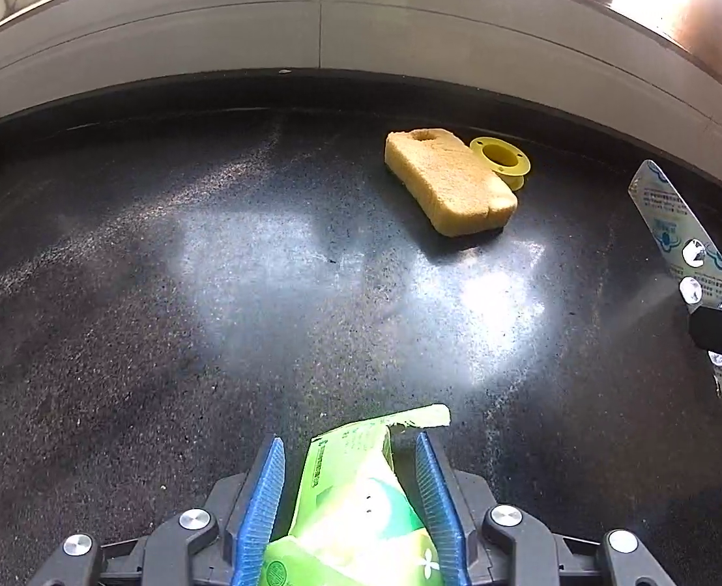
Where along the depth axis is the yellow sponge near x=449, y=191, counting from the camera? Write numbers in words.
two hundred sixty-seven millimetres
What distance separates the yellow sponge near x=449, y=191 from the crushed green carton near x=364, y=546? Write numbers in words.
two hundred thirty-six millimetres
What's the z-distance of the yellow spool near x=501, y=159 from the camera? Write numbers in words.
three hundred forty-one millimetres
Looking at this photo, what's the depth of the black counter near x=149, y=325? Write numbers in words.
two hundred twenty-six millimetres
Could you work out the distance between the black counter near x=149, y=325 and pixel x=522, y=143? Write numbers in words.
three hundred eighty-one millimetres
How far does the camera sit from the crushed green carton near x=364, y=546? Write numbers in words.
seventy-eight millimetres
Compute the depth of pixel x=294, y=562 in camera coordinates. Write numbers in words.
seventy-seven millimetres
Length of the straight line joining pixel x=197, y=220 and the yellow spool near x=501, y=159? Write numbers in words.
two hundred sixty-six millimetres
